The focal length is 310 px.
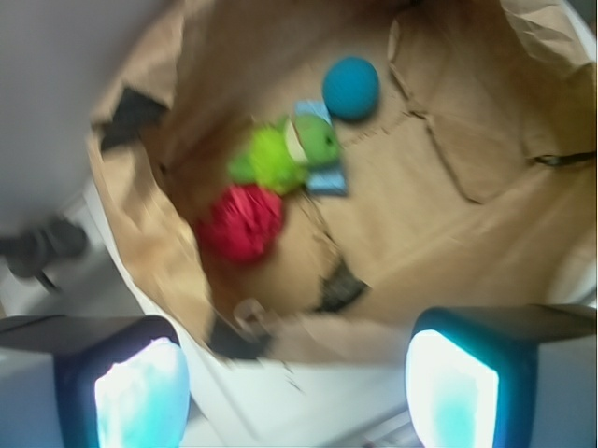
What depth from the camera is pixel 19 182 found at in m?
0.224

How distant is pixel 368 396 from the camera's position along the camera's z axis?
231 millimetres

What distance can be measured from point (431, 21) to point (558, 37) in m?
0.115

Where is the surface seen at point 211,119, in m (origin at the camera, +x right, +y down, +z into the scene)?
(-0.057, -0.086, 0.241)

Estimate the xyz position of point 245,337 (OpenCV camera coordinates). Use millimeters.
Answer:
(-15, 42, 119)

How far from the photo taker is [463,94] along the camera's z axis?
0.718ft

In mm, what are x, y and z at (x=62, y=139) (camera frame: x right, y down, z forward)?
(-167, -67, 220)

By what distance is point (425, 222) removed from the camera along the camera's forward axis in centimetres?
22.4

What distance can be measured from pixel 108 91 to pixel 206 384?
228 mm

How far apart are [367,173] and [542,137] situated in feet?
0.383

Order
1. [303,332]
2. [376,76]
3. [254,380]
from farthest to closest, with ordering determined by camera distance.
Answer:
[254,380]
[376,76]
[303,332]

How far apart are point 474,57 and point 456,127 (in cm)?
5.4

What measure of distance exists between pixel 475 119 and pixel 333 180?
0.116 meters

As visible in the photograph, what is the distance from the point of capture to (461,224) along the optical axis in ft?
0.716

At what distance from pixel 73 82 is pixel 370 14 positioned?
0.712ft

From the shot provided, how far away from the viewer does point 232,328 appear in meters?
0.119

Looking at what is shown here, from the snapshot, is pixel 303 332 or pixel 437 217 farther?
pixel 437 217

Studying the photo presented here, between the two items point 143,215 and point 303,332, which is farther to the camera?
point 143,215

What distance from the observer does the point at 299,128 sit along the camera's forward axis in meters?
0.188

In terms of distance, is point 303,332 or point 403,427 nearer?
point 303,332

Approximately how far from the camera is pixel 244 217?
204 millimetres

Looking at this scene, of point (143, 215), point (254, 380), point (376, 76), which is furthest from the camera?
point (254, 380)

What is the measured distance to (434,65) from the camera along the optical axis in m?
0.219
